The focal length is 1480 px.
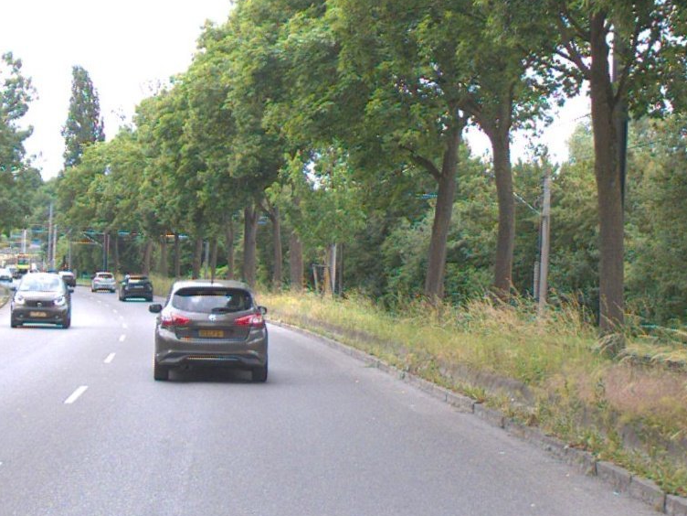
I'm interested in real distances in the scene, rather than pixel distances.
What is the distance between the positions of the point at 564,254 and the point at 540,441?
53788mm

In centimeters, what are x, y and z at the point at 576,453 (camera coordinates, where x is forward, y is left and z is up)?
(1328, -209, -167)

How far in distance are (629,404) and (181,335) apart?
405 inches

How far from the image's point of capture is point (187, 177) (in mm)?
72425

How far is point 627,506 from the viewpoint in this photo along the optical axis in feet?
34.7

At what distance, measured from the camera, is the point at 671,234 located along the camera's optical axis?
55581 millimetres

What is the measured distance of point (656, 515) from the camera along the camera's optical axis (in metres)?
10.2

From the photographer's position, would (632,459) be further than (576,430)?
No

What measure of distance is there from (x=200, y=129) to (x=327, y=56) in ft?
123

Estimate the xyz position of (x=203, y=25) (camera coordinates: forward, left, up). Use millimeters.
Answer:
(77858, 7396, 11689)

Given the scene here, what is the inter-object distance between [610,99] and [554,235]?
164ft

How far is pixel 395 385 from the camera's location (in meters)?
22.7

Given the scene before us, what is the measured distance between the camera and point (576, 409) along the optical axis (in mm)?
13995

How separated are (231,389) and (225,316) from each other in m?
1.31

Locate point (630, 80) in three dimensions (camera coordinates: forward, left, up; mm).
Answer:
(23913, -4627, 2731)

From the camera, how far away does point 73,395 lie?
19594mm

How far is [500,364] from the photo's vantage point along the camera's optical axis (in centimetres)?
1988

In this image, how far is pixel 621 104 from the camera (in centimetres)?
2341

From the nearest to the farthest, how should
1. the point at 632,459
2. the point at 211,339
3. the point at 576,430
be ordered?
the point at 632,459 < the point at 576,430 < the point at 211,339

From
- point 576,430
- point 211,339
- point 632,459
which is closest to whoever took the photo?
point 632,459

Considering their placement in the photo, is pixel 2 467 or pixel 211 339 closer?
pixel 2 467

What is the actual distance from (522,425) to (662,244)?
141ft
